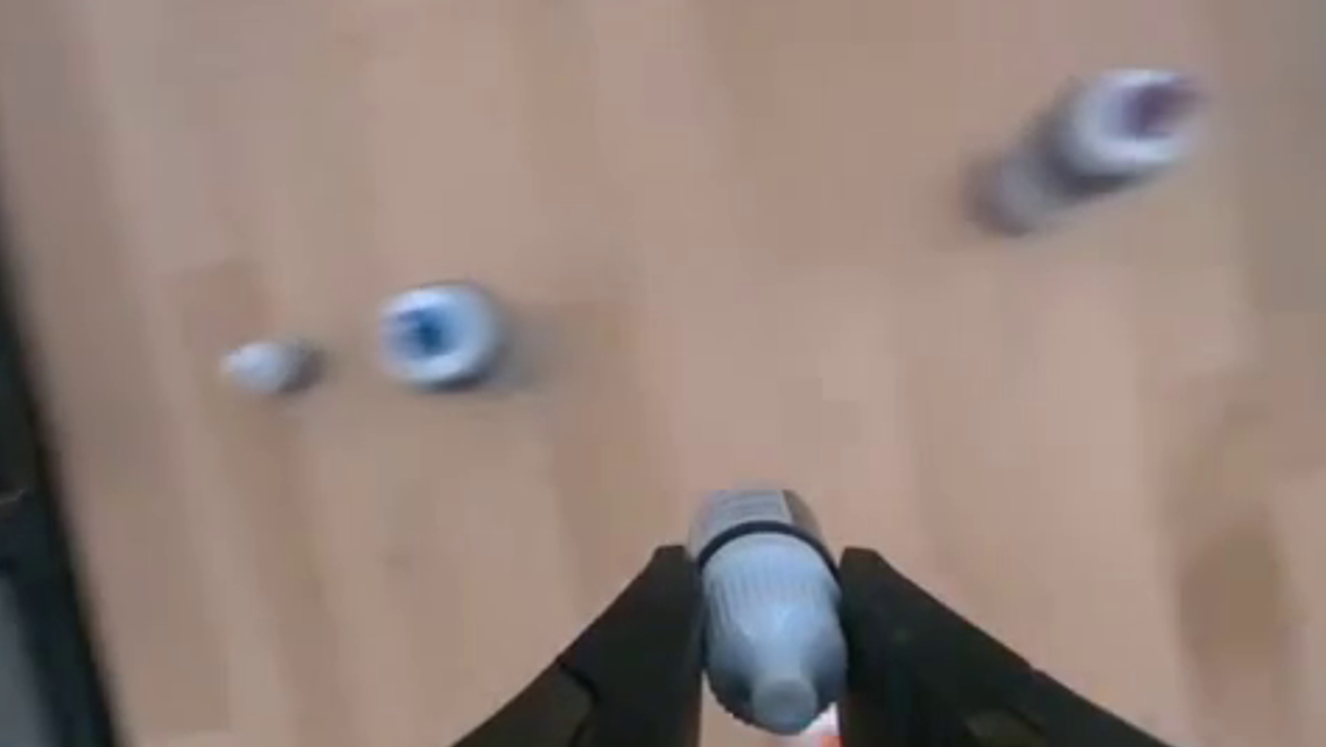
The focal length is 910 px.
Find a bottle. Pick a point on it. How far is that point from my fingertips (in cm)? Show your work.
Where the fingertips would meet: pixel (771, 610), depth: about 10.9 cm
Bottle: pixel (1114, 135), depth: about 25.7 cm
Ahead = object depth - fingertip depth = 25.7 - 10.9 = 14.8 cm
Right of the fingertips: about 11.2 cm
Down from the fingertips: about -11.0 cm
Distance = sqrt(ahead^2 + right^2 + down^2) = sqrt(14.8^2 + 11.2^2 + (-11.0)^2) = 21.6 cm
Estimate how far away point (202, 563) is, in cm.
36.0
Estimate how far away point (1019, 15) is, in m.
0.348
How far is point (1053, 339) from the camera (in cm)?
35.5
